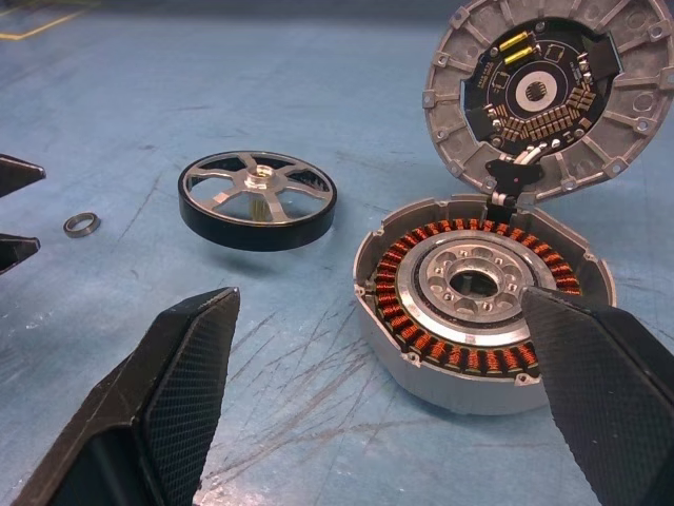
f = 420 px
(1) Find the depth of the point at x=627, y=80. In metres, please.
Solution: approx. 0.163 metres
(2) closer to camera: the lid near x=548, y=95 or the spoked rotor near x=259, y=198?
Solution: the lid
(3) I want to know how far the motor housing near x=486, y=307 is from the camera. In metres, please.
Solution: approx. 0.160 metres
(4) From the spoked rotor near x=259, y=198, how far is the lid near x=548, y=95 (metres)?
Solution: approx. 0.145 metres
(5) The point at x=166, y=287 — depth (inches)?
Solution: approx. 8.7 inches
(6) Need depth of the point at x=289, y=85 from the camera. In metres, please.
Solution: approx. 0.387 metres
